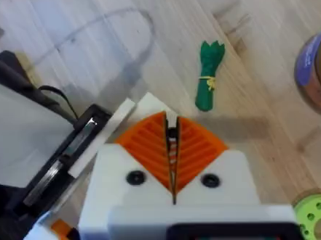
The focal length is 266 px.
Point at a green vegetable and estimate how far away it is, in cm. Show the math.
Pixel: (209, 74)
Endpoints: (205, 110), (213, 41)
Span in the image = sqrt((213 - 205)**2 + (110 - 41)**2) = 69 px
Actual span ~ 9.7 cm
Depth = focal length * actual span / span in the image = 266 * 9.7 / 69 = 37.4 cm
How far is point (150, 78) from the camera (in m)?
0.396
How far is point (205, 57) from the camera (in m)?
0.373
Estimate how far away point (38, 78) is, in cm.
40.4
